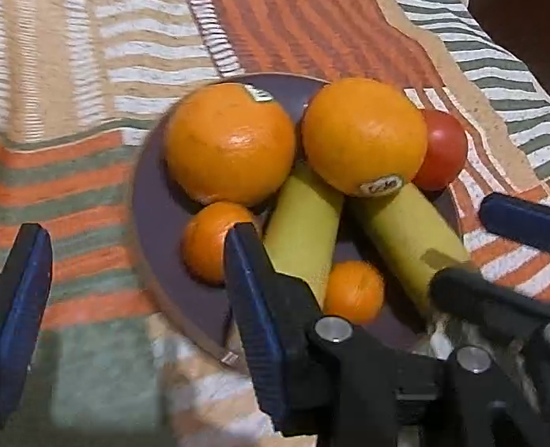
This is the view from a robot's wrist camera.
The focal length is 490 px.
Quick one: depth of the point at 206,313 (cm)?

Maybe 22.1 cm.

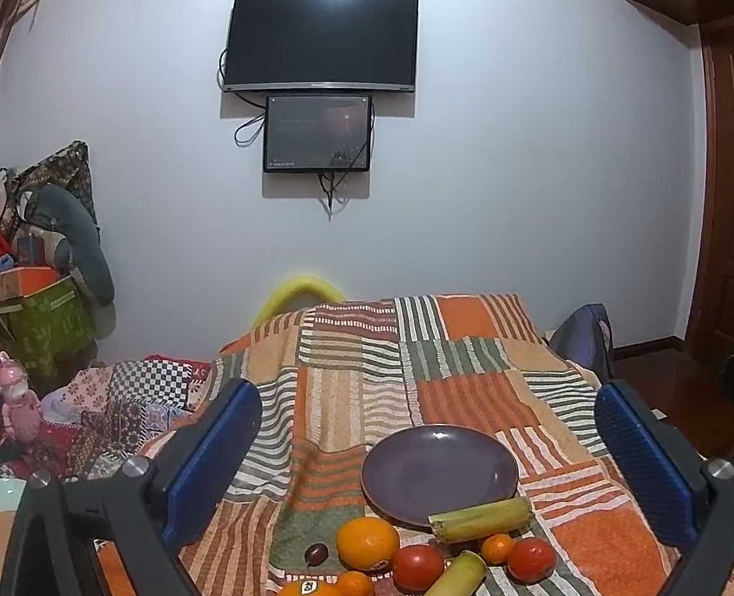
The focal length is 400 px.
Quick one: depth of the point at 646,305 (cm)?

Maybe 182.9 cm.

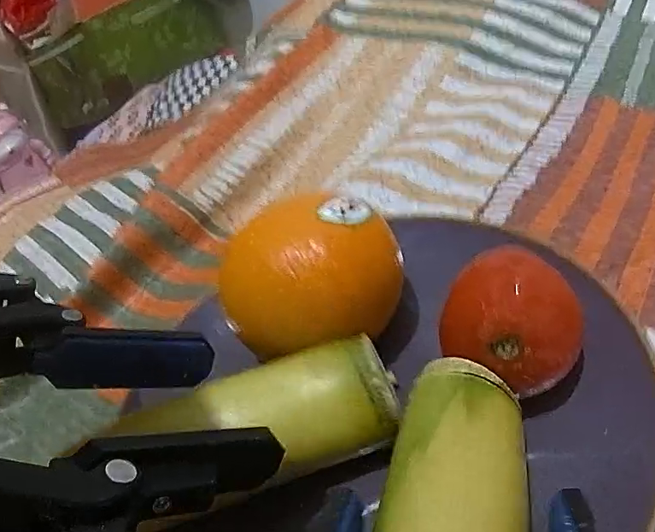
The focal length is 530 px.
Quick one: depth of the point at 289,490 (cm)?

Maybe 15.9 cm.

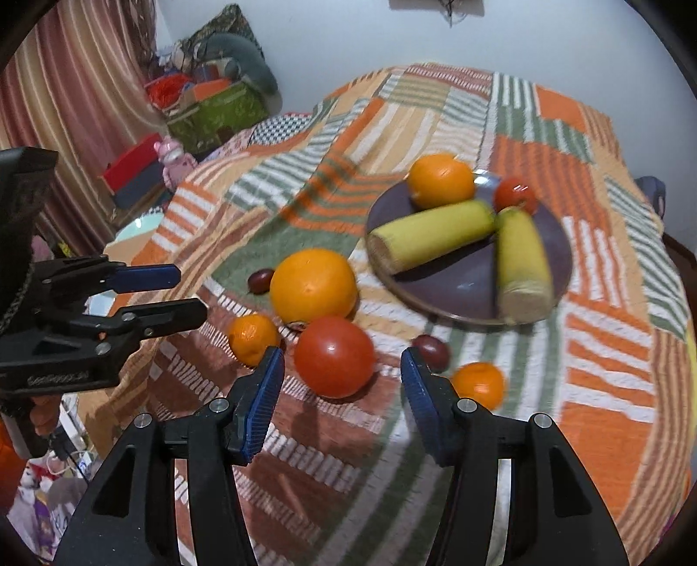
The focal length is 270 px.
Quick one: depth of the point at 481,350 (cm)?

Maybe 15.5 cm.

